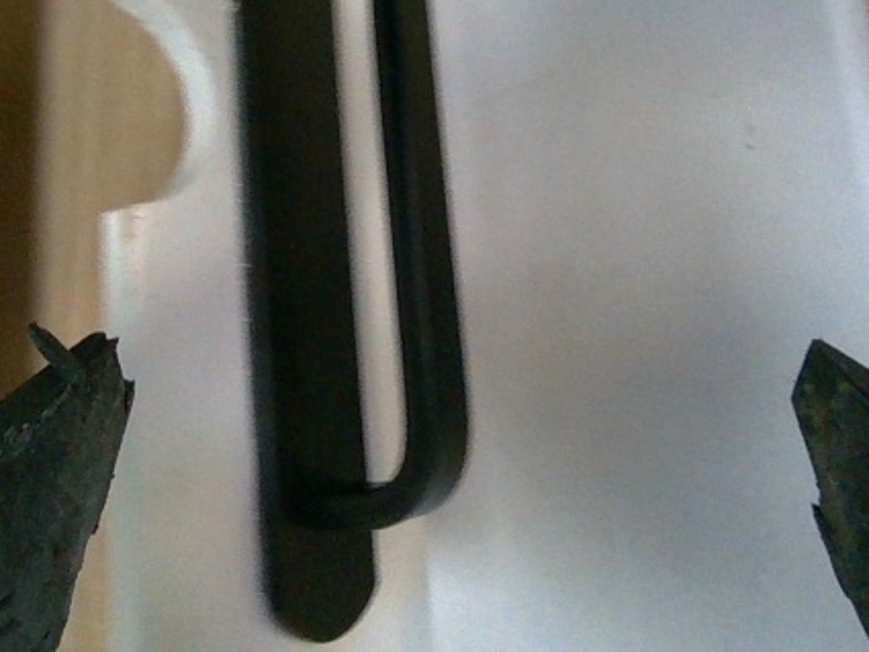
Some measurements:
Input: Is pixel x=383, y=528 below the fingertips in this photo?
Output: Yes.
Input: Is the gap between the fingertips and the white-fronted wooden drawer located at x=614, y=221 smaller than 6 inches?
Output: No.
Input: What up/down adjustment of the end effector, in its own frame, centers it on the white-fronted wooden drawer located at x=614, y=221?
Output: Down 3.4 inches.
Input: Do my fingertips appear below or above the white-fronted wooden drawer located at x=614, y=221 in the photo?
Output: Below.
